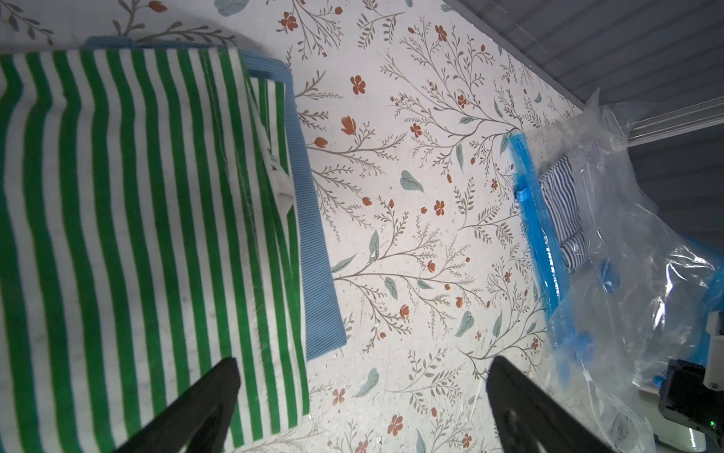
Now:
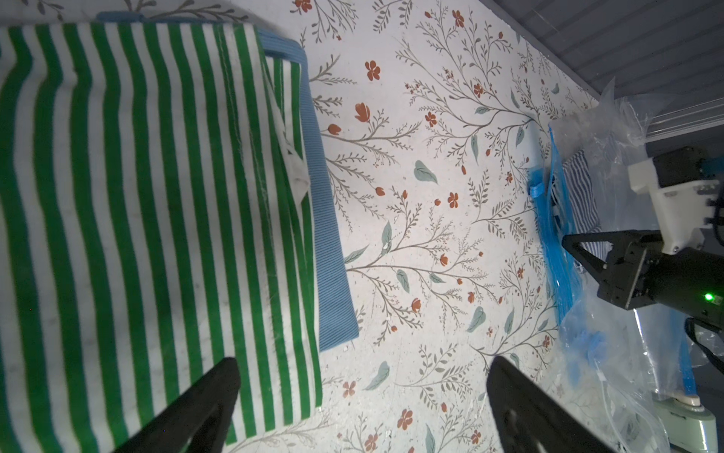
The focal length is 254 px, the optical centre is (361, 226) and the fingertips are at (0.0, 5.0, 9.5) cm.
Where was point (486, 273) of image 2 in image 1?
[474, 278]
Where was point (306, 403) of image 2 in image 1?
[293, 412]
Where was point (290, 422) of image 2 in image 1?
[278, 431]
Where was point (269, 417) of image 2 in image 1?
[256, 427]
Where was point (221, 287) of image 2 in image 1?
[208, 300]
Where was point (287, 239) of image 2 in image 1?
[273, 251]
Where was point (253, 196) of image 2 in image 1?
[239, 211]
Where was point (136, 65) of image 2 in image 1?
[124, 88]
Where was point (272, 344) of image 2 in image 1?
[258, 355]
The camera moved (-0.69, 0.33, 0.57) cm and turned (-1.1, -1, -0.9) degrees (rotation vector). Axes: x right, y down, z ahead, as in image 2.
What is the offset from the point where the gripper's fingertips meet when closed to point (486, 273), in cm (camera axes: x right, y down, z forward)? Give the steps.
Match in image 1: (474, 278)
Lens distortion: small
Corrected for the turn = (474, 278) rotated by (1.1, 1, 0.9) degrees = (478, 275)
Disparity in x = 478 - 486 = -8 px, too small to triangulate
Estimated depth ~ 28.9 cm
Right of the camera ~ 14.2 cm
Down from the camera ~ 5.1 cm
Offset = (right, down, depth) - fingertips = (14.2, 5.1, 28.9) - (0.0, 5.0, 9.5) = (14.2, 0.1, 19.4) cm
Between the fingers? no
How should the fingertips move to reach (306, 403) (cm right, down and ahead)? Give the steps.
Match in image 1: (293, 412)
Lens distortion: small
Corrected for the turn = (293, 412) rotated by (1.1, 1, 0.9) degrees = (296, 403)
Disparity in x = 296 - 306 = -10 px
Pixels from centre = 296 - 361 = -65 px
Depth = (focal length * move right - pixels from centre * move ahead) / disparity = (254 * (-0.69) - (-65) * 0.57) / (-10) = (-175.26 - (-37.05)) / (-10) = -138.21 / (-10) = 13.8 cm
Right of the camera ~ -3.0 cm
Down from the camera ~ 9.0 cm
Offset = (right, down, depth) - fingertips = (-3.0, 9.0, 13.8) - (0.0, 5.0, 9.5) = (-3.0, 4.0, 4.3) cm
Between the fingers? no
